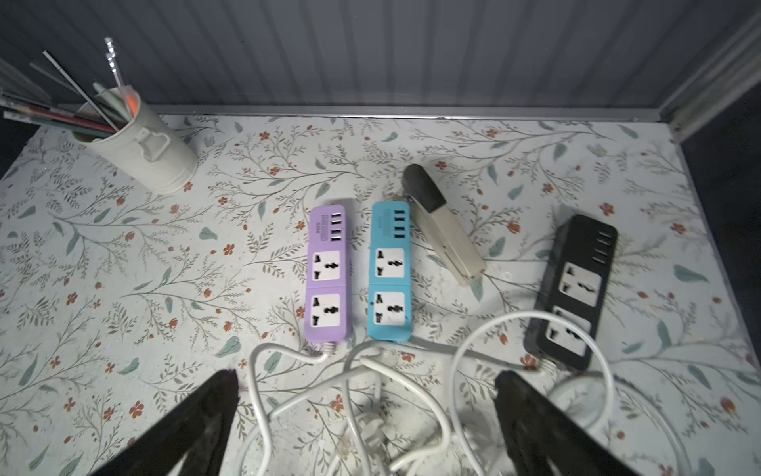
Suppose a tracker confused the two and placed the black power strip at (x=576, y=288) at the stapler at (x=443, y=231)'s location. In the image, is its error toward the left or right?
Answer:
left
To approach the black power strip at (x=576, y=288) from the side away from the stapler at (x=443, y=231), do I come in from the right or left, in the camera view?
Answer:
right
